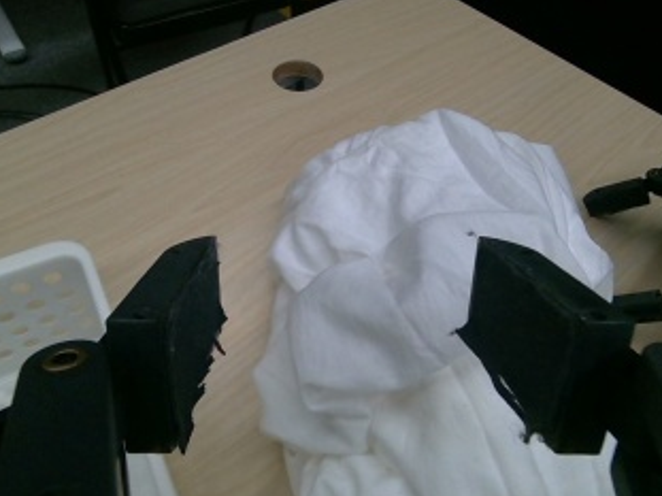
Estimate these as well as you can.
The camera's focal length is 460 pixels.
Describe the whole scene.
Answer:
A black two-jawed gripper is poised over a light wood-grain table with white fabric bunched up on it. Part of a white plastic basket with holes shows at the left, and a round hole is cut into the tabletop toward the back. The background beyond the table is dark, with some cables on the floor.
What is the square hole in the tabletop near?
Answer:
The hole is round, and it's near the table's far edge.
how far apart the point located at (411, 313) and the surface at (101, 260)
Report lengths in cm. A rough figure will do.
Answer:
24 cm
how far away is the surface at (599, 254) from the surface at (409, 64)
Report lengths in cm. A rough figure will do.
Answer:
29 cm
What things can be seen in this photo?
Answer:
A wooden-topped table with a round hole, crumpled white fabric, part of a white perforated basket, and black gripper jaws are in view.
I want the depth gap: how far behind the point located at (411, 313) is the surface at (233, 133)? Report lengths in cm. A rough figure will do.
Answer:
21 cm
